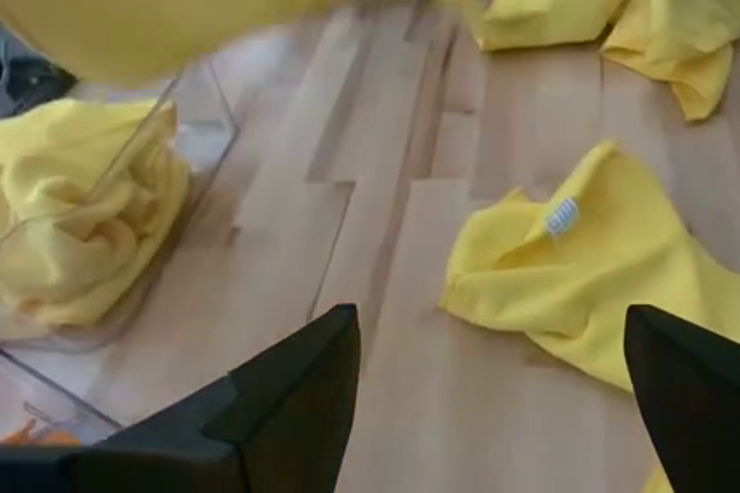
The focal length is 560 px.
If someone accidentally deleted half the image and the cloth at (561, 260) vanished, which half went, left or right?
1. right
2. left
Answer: 1
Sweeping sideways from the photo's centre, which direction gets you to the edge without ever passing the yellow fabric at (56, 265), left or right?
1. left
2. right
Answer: 2
